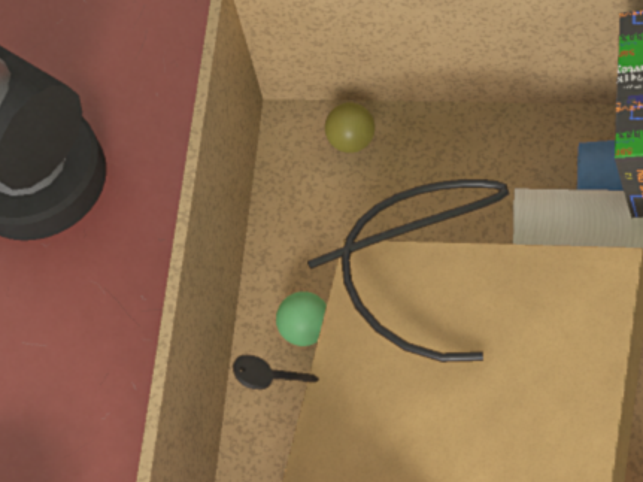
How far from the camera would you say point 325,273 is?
102.4cm

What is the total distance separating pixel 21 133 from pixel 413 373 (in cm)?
33.2

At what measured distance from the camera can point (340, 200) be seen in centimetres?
105.1

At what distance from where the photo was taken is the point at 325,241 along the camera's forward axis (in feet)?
3.40

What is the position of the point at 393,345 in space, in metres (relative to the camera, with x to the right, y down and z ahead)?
(0.046, 0.068, 0.868)

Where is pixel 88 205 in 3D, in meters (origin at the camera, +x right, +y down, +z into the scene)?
(-0.181, -0.028, 1.067)

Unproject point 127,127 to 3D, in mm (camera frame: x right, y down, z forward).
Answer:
(-157, -93, 1109)

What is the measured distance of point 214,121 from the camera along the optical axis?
931 mm

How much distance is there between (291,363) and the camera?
995 millimetres

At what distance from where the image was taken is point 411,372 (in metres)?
0.85

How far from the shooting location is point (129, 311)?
3.392ft

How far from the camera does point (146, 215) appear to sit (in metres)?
1.07

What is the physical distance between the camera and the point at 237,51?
1001 millimetres
